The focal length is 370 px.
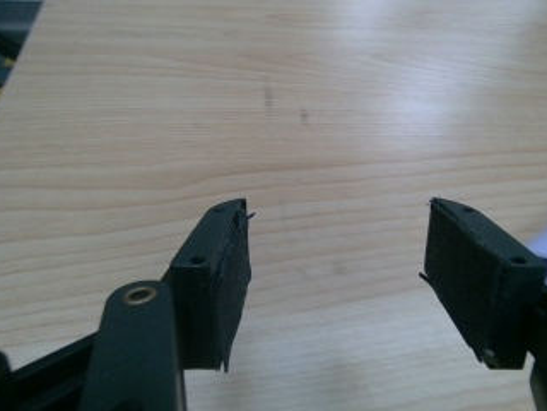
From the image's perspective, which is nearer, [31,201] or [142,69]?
[31,201]

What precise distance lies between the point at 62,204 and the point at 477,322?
0.175m

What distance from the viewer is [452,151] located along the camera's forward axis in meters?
0.213

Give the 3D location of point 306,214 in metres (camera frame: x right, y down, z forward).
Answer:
(0.017, 0.005, 0.181)

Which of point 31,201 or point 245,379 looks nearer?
point 245,379

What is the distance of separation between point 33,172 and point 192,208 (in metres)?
0.080

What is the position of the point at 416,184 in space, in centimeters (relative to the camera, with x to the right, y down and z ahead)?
(7.7, -1.2, 19.6)

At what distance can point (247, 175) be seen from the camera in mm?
193

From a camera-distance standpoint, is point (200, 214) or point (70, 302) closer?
point (70, 302)

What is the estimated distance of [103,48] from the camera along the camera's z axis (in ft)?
0.825

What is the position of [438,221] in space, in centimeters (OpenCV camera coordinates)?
(4.3, 0.4, 9.3)

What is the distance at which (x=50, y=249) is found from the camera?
0.164 m

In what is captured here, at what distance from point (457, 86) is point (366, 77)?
0.066 m

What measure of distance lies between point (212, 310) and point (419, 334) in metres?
0.109

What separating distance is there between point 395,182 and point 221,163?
0.307 feet

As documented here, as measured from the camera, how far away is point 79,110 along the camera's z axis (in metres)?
0.215

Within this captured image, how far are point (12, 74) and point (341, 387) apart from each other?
251mm

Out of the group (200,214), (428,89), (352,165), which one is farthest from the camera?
(428,89)

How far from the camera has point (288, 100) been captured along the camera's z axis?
0.760 feet

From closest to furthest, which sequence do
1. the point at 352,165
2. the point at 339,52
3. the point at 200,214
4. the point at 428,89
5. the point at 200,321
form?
the point at 200,321 → the point at 200,214 → the point at 352,165 → the point at 428,89 → the point at 339,52

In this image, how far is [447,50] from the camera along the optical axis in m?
0.279

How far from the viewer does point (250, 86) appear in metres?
0.237

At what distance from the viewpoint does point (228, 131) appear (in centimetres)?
21.2
